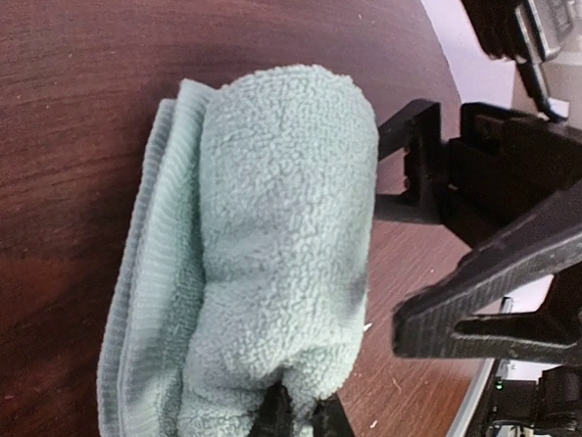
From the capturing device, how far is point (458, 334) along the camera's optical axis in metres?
0.07

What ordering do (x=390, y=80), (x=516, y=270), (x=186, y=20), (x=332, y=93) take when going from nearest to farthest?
(x=516, y=270), (x=332, y=93), (x=186, y=20), (x=390, y=80)

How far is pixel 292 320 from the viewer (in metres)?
0.07

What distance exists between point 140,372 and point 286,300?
49 millimetres

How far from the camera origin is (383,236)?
0.20m

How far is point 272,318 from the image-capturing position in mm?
74

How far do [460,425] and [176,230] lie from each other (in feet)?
1.15

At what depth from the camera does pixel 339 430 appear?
6.4 centimetres

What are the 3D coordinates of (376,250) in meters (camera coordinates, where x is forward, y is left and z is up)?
(0.190, -0.051, -0.019)

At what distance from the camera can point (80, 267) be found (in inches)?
3.31

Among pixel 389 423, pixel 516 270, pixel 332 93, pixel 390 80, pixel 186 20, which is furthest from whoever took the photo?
pixel 390 80

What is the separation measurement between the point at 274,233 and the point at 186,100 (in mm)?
54

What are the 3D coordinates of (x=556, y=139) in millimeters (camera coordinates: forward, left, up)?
(84, -89, 27)

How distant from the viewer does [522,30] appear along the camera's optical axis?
0.08m

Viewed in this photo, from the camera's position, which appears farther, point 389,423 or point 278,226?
point 389,423

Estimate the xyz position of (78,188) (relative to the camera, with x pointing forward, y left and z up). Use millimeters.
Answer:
(87, 65, 9)

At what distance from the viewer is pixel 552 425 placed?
248 millimetres

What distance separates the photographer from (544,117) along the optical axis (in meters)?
0.11

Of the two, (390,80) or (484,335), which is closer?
(484,335)

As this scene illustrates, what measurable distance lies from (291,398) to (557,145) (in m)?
0.11

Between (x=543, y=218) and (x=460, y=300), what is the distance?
1.23 inches

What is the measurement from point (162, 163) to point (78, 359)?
0.211 ft

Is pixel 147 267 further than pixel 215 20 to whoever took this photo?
No
